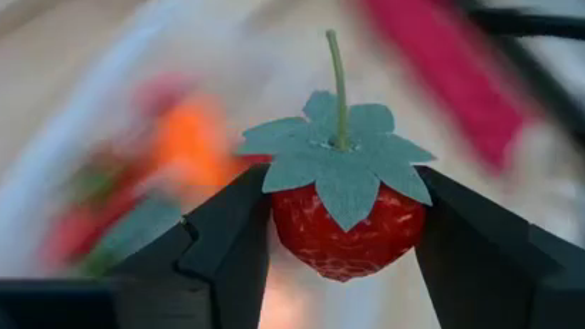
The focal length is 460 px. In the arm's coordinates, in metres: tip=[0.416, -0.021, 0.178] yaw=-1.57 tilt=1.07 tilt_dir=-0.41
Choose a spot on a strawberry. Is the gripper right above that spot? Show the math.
Strawberry: at (346, 218)
Spot straight below the gripper: (341, 185)
Offset right in the image ≈ -0.013 m
Offset up in the image ≈ -0.015 m
Image right, in the arm's axes = (cos(yaw), sin(yaw)) = (cos(-1.57), sin(-1.57)) = (0.001, -1.000)
Image up, in the arm's axes = (-sin(yaw), cos(yaw)) = (1.000, 0.001)
Move = offset right × image right + offset up × image up = -0.013 × (0.001, -1.000) + (-0.015) × (1.000, 0.001) = (-0.015, 0.013) m
New position = tip + move = (0.416, -0.021) + (-0.015, 0.013) = (0.401, -0.008) m
Distance to move = √((-0.015)² + 0.013²) = 0.01985 m
Lined up (within 0.02 m)? 0.01985 < 0.02, so yes
